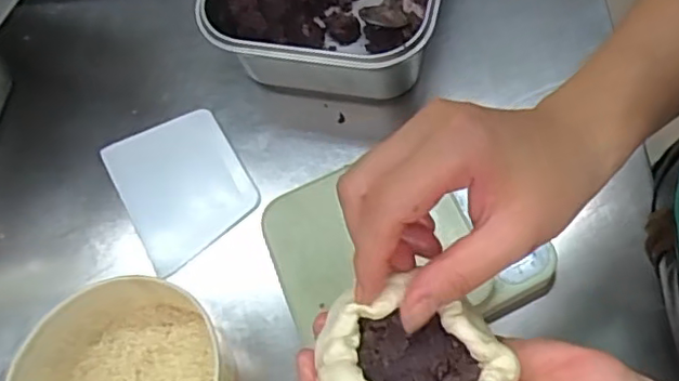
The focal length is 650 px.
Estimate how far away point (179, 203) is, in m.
0.535
